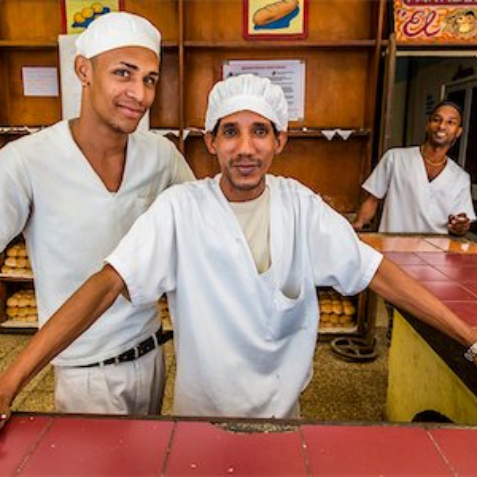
will need to grip the white short-sleeved shirt at (240, 301), how wide is it 0.58 meters
Next, the distance between the white trousers at (112, 387) and the white short-sleeved shirt at (240, 301). 0.44 meters
